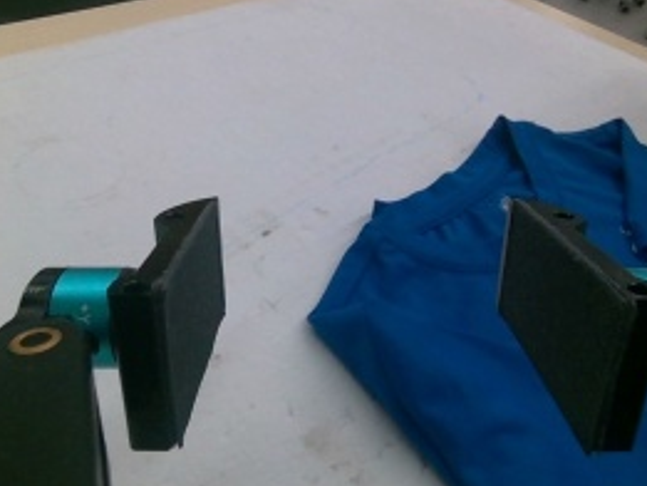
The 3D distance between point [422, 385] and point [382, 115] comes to 20.7 cm.
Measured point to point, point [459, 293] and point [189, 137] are 16.5 cm apart.
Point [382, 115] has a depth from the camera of 34.3 cm.
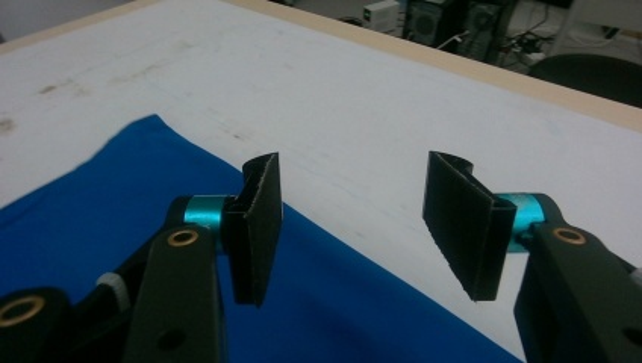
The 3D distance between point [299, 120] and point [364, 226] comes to 12.9 cm.
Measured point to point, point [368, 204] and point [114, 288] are 18.4 cm apart.
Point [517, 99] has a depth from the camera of 31.4 cm.
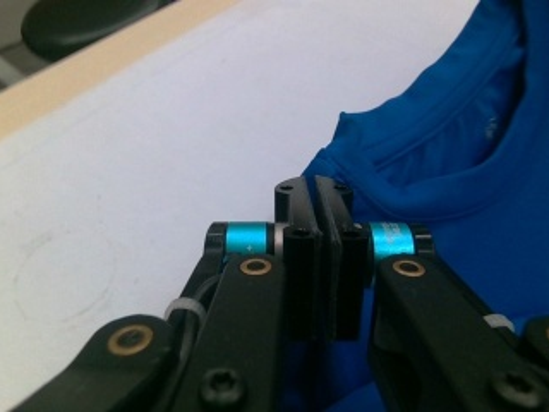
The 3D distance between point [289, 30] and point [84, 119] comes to 17.0 cm.
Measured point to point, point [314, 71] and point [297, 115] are 4.8 cm apart.
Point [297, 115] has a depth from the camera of 24.4 cm.
